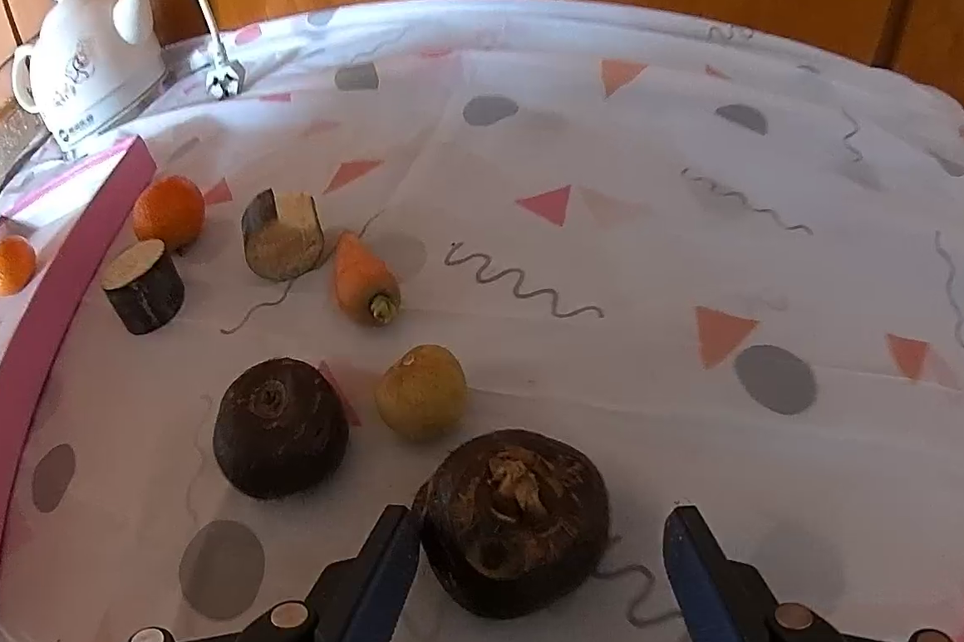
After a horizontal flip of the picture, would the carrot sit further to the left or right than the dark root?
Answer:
Right
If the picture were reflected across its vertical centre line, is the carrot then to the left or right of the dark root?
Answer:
Right
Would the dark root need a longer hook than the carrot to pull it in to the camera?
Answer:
No
